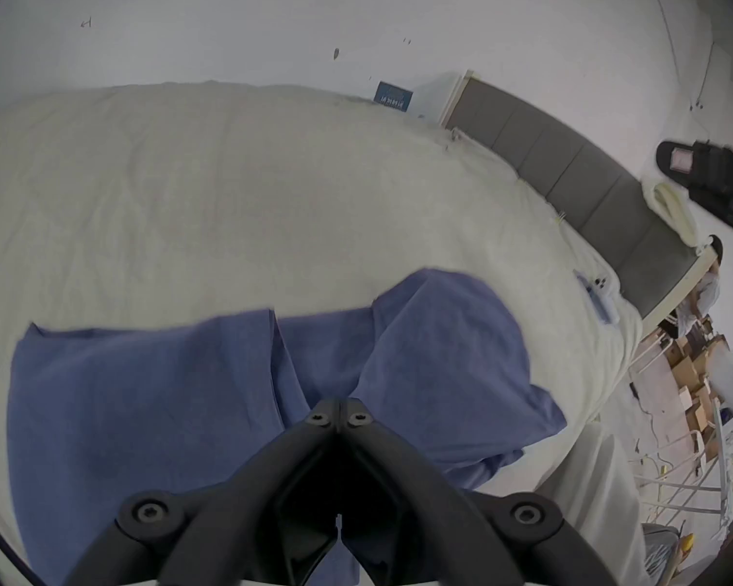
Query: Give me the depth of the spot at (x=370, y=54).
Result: 82.5 centimetres
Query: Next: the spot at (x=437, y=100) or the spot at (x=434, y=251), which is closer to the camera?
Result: the spot at (x=434, y=251)
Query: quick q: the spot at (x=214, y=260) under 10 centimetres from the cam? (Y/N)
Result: N
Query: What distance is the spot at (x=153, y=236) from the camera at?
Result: 20.2 centimetres
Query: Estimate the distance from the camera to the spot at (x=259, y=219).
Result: 27.2 centimetres
